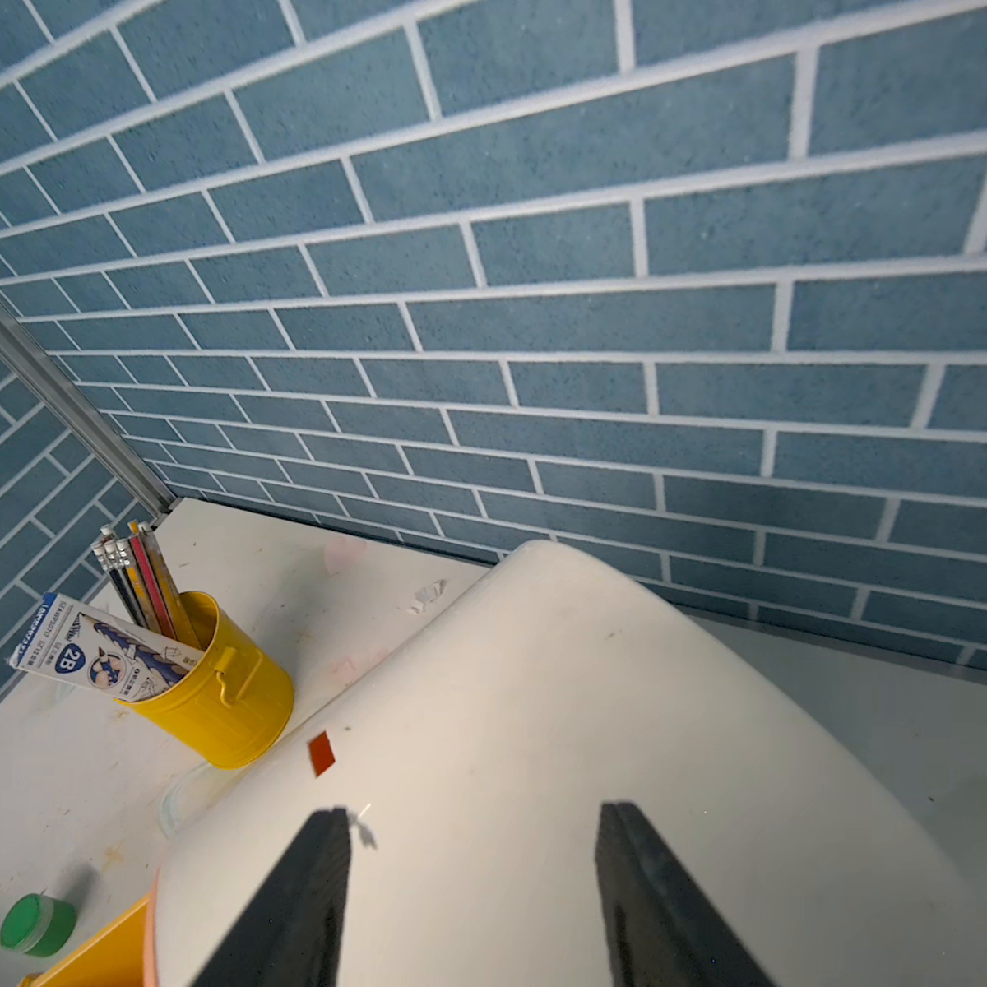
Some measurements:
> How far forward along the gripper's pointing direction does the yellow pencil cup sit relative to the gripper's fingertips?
254 mm.
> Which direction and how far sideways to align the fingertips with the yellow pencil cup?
Left 185 mm.
